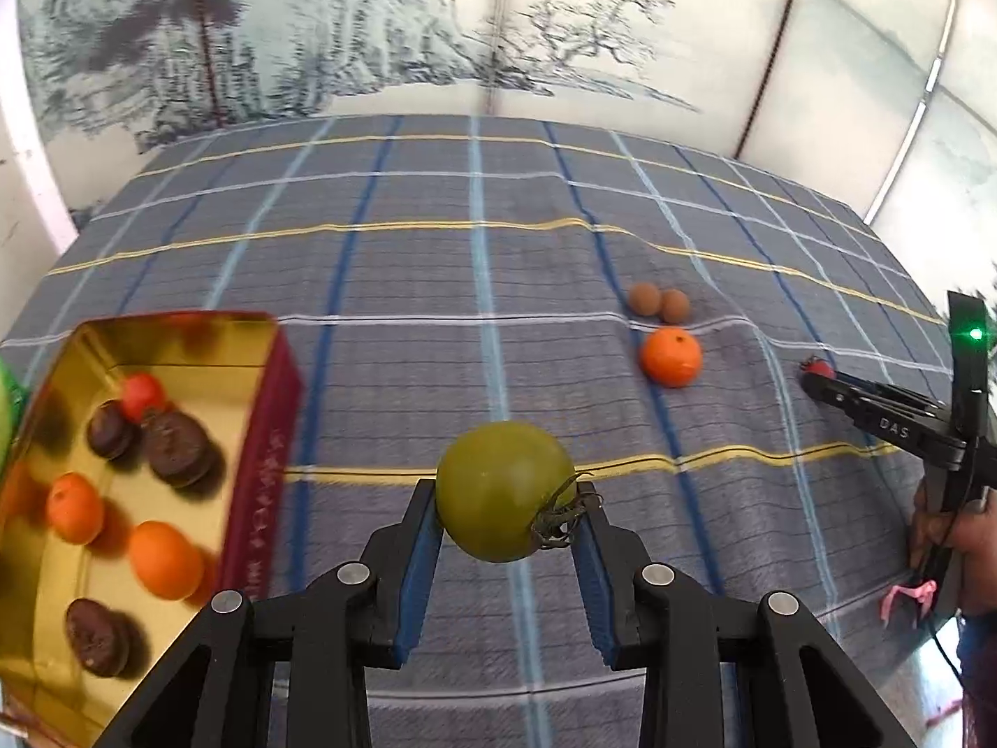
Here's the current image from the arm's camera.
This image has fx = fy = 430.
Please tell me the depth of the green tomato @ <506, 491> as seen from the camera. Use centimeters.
9.6 cm
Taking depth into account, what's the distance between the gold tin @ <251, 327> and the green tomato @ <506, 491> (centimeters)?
18.3 cm
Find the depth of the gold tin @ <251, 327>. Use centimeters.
20.3 cm
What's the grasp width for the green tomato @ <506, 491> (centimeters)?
3.5 cm
